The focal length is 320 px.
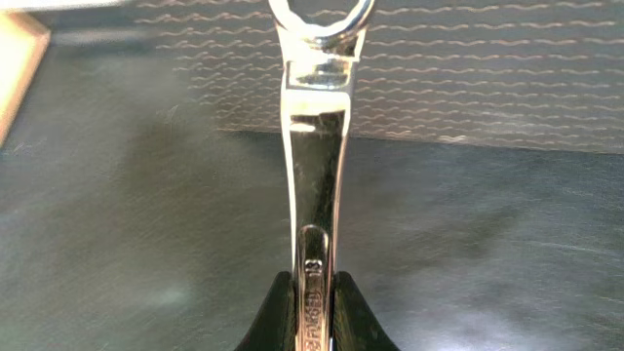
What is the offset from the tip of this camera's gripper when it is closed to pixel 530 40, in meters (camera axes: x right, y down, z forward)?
(0.142, -0.122, 0.102)

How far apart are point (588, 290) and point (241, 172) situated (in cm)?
34.9

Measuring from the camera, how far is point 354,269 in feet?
1.011

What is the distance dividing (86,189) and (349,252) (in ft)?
1.162

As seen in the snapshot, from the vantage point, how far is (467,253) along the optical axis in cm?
29.1

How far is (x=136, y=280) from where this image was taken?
0.355 meters

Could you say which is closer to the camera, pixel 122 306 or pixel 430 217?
pixel 430 217

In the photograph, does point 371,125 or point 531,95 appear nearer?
point 531,95

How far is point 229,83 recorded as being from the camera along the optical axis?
0.314 m

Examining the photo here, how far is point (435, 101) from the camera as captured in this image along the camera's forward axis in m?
0.271

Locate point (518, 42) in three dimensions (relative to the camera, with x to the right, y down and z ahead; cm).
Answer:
(13.7, -8.7, 20.2)

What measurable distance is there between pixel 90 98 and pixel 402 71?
462 millimetres

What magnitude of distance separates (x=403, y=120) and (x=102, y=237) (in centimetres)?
37.5

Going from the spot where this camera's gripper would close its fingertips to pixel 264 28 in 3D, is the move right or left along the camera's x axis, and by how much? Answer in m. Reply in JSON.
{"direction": "left", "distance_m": 0.032}

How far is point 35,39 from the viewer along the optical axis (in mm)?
534

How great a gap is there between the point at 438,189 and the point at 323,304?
263 mm

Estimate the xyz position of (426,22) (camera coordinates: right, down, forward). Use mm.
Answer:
(79, -101, 205)

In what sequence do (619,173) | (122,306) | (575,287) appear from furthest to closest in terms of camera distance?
1. (122,306)
2. (619,173)
3. (575,287)

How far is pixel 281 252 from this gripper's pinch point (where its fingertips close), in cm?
24.0

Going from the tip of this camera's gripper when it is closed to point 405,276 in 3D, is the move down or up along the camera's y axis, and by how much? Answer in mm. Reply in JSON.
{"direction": "down", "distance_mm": 58}

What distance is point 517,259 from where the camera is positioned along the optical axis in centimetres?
28.0

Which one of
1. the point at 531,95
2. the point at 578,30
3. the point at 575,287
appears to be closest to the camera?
the point at 578,30

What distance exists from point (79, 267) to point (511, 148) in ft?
1.636

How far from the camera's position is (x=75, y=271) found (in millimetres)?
374

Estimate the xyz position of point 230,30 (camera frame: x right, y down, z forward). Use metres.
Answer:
(-0.061, -0.116, 0.250)

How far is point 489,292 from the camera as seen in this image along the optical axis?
0.903ft

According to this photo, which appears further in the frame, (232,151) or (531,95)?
(232,151)
